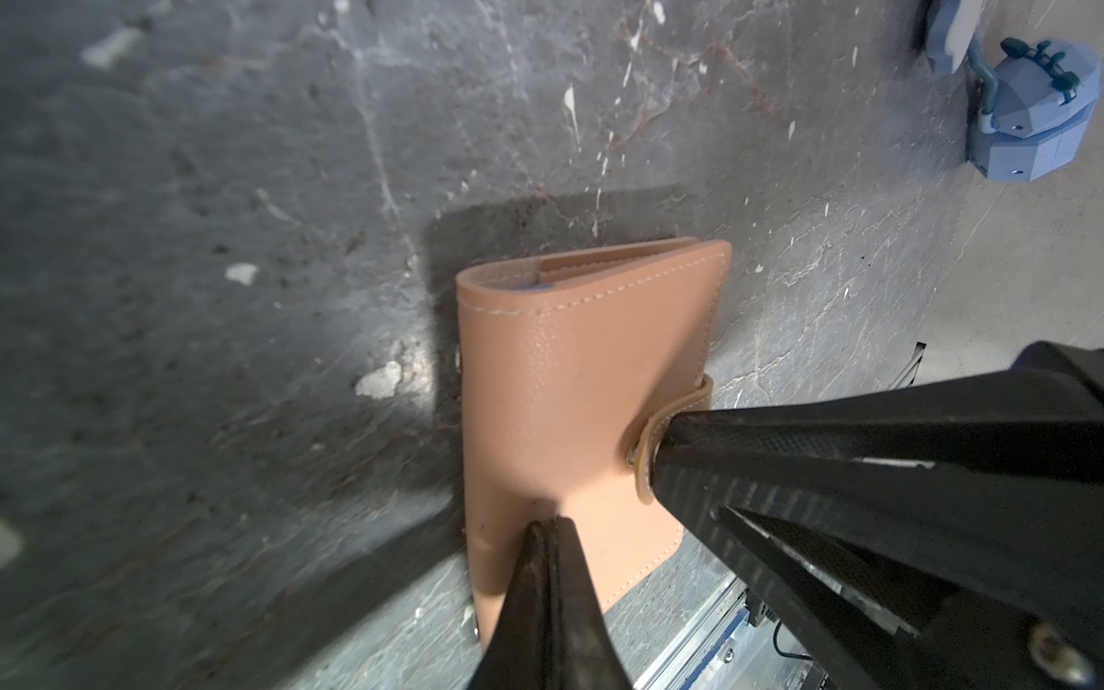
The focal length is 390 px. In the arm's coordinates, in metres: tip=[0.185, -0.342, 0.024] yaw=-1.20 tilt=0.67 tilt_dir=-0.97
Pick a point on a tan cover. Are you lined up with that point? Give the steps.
Tan cover: at (638, 310)
Going straight down, the gripper lands at: (513, 511)
Gap right in the picture: about 0.021 m
Gap up in the picture: about 0.055 m
Picture right, in the arm's axes = (cos(yaw), sin(yaw)) = (cos(-1.20), sin(-1.20)) = (0.362, -0.932)
Picture up, in the arm's axes = (-sin(yaw), cos(yaw)) = (0.932, 0.362)
Move = gap right * picture right + gap up * picture up = 0.021 * (0.362, -0.932) + 0.055 * (0.932, 0.362) = (0.059, 0.000) m
New position = tip + move = (0.185, -0.342) + (0.059, 0.000) = (0.244, -0.342) m
Distance to move = sqrt(0.059^2 + 0.000^2) = 0.059 m
Lined up (within 0.02 m)? 0.059 >= 0.02, so no
